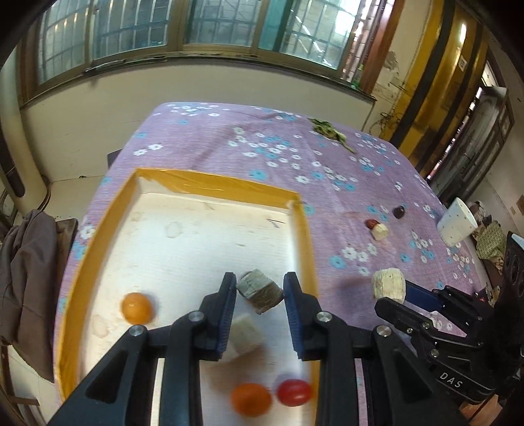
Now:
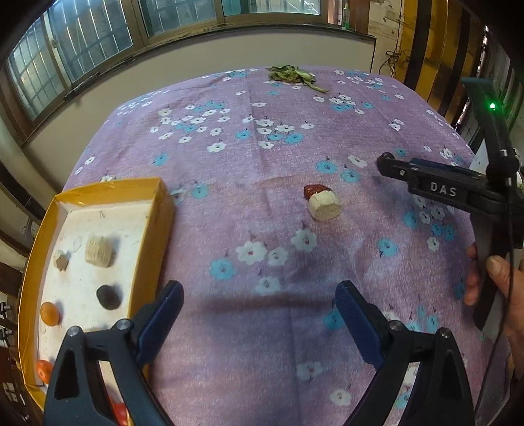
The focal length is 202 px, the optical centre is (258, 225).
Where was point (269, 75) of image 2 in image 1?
[313, 127]
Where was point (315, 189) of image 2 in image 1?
[373, 222]
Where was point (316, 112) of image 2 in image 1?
[354, 169]
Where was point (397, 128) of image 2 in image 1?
[399, 189]
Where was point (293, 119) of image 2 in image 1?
[343, 172]
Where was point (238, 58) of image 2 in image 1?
[258, 92]
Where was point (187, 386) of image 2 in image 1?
hidden
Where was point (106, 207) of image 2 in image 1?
[213, 201]
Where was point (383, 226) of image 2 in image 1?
[401, 246]
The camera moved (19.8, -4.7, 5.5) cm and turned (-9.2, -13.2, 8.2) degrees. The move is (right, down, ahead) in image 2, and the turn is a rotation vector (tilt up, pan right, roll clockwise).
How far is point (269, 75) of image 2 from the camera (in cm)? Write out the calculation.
In image 1: (313, 127)
Lens distortion: too large to triangulate
Estimated depth ≈ 36.7 cm
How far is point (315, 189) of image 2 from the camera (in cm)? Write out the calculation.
In image 1: (373, 222)
Lens distortion: too large to triangulate
Estimated depth ≈ 19.0 cm
